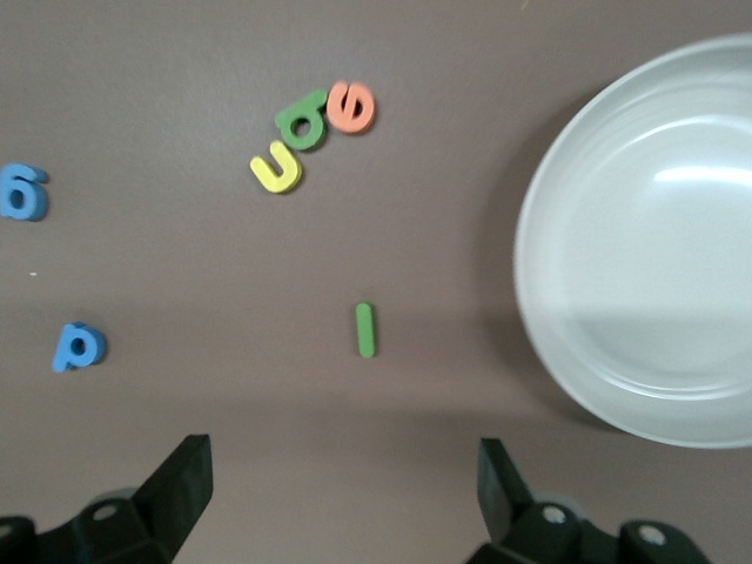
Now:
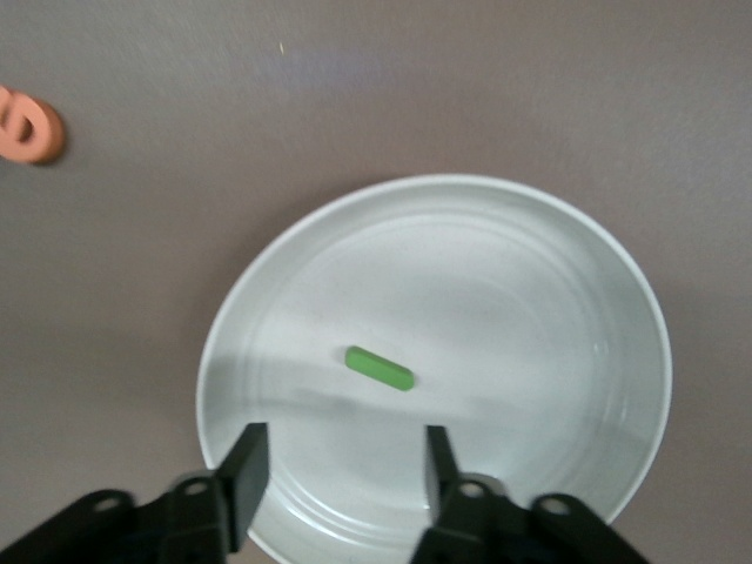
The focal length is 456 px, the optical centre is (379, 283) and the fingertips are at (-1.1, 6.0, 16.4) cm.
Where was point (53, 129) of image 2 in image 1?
[373, 102]
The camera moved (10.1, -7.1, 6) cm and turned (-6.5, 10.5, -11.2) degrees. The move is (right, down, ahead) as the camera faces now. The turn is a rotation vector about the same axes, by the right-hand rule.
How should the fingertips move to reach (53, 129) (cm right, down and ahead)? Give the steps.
Same point in image 1: (373, 102)
Lens distortion: small
Corrected for the turn = (373, 102) rotated by (6.5, -10.5, 11.2) degrees = (329, 30)
Disparity in x = 329 - 53 = 276 px
Pixels from centre = 329 - 379 = -50 px
Depth = (focal length * move right - pixels from centre * move ahead) / disparity = (456 * 10.1 - (-50) * 6) / 276 = (4605.6 - (-300)) / 276 = 4905.6 / 276 = 17.8 cm
Right of the camera: about -12.9 cm
Down from the camera: about -6.1 cm
From the fingertips = (right, down, depth) - fingertips = (-12.9, -6.1, 17.8) - (-1.1, 6.0, 16.4) = (-11.8, -12.1, 1.4) cm
Between the fingers? no
